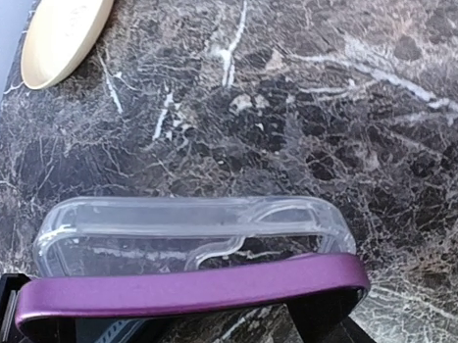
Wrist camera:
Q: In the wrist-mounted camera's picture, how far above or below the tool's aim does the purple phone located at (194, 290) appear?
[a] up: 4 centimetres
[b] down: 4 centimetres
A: a
